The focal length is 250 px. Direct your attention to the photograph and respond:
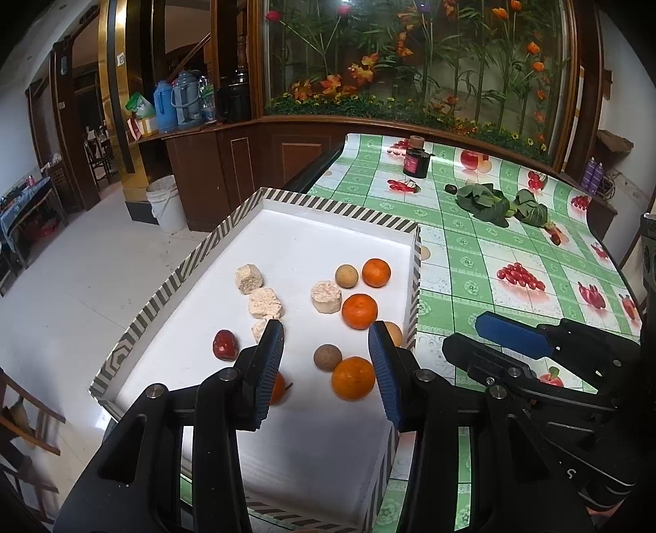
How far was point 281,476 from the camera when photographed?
0.433 feet

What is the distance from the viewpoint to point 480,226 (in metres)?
0.38

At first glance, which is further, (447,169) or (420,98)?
(420,98)

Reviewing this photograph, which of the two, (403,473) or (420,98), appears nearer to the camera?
(403,473)

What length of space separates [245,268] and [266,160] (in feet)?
4.45

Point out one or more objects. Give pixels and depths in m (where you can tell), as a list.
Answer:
- orange [278, 388]
- white bucket [166, 203]: 1.522 m
- dark bottle [416, 158]: 0.495 m

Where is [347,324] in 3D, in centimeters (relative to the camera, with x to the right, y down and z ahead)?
(2.1, 5.4, 23.5)

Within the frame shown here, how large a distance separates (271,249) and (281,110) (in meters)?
1.27

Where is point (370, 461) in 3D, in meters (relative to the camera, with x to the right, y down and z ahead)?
(0.033, 0.141, 0.143)

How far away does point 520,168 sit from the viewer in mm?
494

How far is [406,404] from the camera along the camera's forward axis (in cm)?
7.0

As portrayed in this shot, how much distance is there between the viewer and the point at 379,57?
92.0cm

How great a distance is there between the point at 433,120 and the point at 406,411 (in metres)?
1.44

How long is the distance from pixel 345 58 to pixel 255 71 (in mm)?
493

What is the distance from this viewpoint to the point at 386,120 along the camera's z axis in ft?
3.75

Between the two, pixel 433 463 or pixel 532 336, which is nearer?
pixel 433 463

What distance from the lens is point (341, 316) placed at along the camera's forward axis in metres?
0.24

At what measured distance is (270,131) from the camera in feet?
4.15
